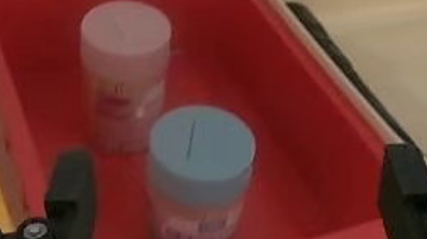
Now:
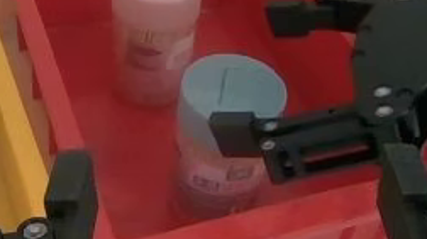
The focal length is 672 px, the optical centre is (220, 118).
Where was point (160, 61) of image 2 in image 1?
[130, 110]
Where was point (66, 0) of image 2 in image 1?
[37, 50]
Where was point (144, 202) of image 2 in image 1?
out of view
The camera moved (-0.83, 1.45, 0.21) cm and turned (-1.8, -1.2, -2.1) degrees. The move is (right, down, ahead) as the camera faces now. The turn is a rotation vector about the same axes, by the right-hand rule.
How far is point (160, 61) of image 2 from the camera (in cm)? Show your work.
Same point in image 1: (130, 110)
Lens distortion: small
Without the rotation = (130, 110) rotated by (1.8, 1.2, 2.1) degrees = (145, 86)
Shift in y = 86 - 61 = 25 px
Pixels from centre = 86 - 118 = -32 px
Depth = (focal length * move down - pixels from centre * move ahead) / shift = (672 * 1.45 - (-32) * 0.21) / 25 = (974.4 - (-6.72)) / 25 = 981.12 / 25 = 39.2 cm
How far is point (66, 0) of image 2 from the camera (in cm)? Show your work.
Same point in image 1: (37, 50)
Lens distortion: small
Without the rotation = (37, 50) rotated by (1.8, 1.2, 2.1) degrees = (54, 23)
Shift in y = 23 - 0 = 23 px
Pixels from centre = 23 - 118 = -95 px
Depth = (focal length * move down - pixels from centre * move ahead) / shift = (672 * 1.45 - (-95) * 0.21) / 23 = (974.4 - (-19.95)) / 23 = 994.35 / 23 = 43.2 cm
